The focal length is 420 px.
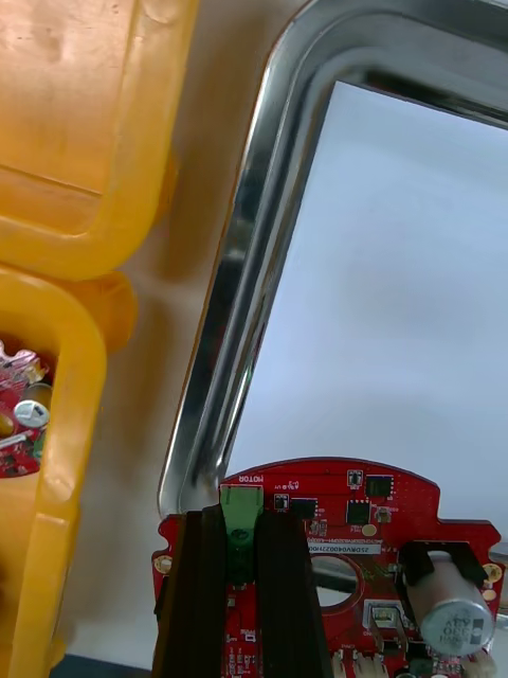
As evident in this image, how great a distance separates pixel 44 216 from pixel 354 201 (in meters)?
0.122

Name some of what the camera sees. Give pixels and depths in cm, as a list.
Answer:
- round red circuit board [360, 509]: 11.5 cm
- shiny metal tray [227, 318]: 17.1 cm

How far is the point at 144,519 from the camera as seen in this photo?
243 millimetres

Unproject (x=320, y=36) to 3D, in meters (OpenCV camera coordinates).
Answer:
(0.025, -0.097, 0.136)

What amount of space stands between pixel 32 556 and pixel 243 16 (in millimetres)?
230

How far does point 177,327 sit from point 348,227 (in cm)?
9.3

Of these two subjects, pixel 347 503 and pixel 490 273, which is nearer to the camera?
pixel 347 503

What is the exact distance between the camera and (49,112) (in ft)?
0.561

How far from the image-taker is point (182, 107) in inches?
6.79

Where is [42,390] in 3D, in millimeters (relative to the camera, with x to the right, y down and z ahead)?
(-95, 29, 195)

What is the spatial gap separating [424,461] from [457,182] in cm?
14.1

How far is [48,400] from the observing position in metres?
0.193

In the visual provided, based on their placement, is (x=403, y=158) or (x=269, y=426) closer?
(x=403, y=158)

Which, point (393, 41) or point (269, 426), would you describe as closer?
point (393, 41)

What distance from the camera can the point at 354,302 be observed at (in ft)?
0.637

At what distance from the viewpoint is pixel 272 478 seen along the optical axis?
11.3 centimetres

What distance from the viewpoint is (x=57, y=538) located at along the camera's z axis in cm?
16.3

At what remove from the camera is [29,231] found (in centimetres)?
12.3
